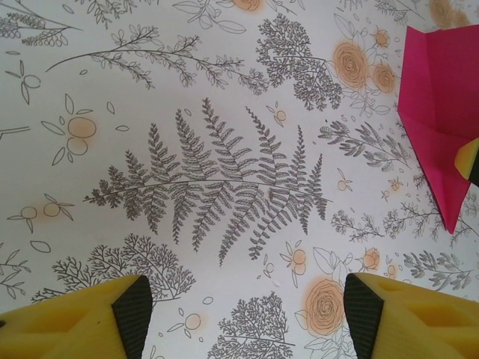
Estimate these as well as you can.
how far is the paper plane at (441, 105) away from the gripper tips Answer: 0.296 metres
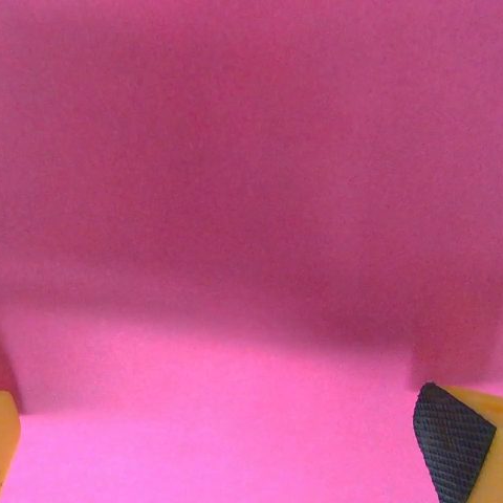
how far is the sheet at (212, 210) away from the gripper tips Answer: 0.045 metres
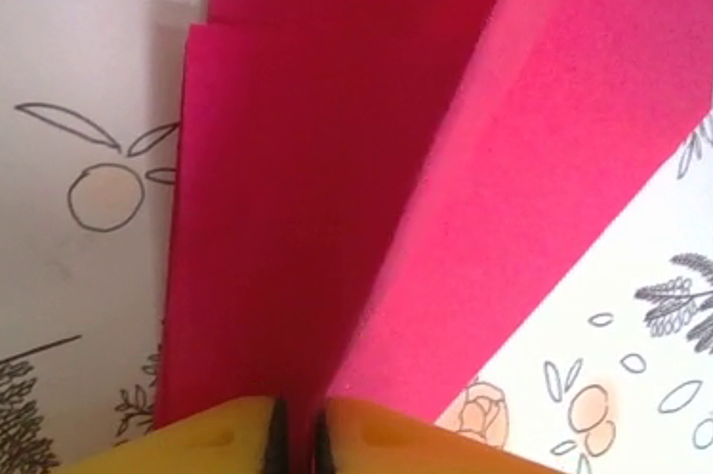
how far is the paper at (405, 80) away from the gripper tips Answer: 0.045 metres
